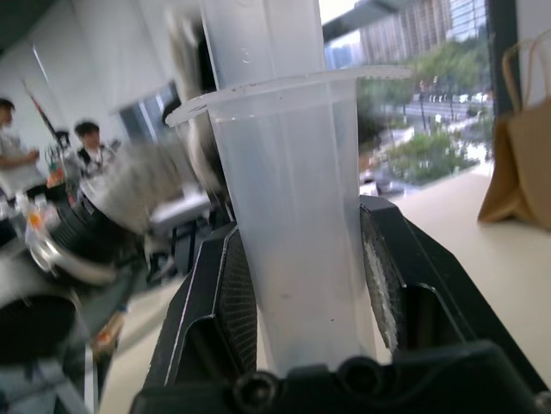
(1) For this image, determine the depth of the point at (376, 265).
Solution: Approx. 7.6 cm.
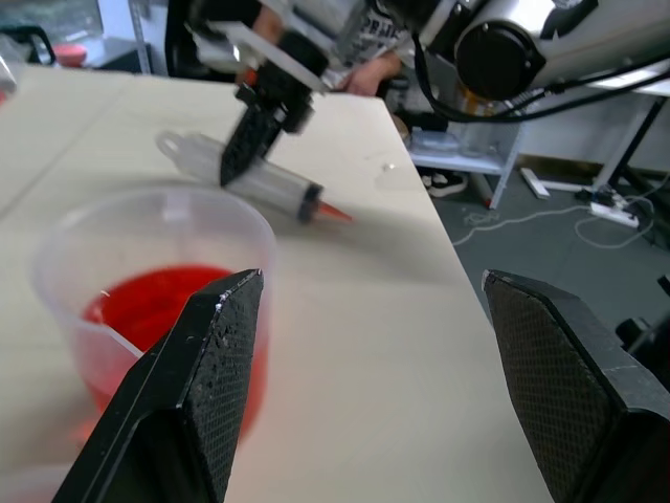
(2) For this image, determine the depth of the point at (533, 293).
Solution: Approx. 8.1 cm.
